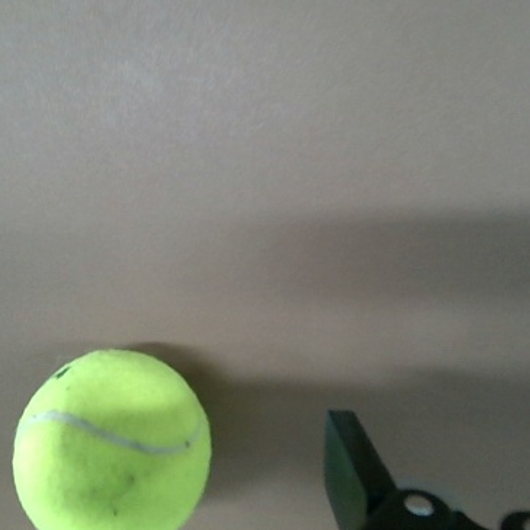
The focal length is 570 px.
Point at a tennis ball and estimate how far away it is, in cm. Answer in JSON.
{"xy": [112, 441], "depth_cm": 16.7}
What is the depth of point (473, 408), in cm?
19.5
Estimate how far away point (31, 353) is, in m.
0.224
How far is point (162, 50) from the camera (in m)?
0.205
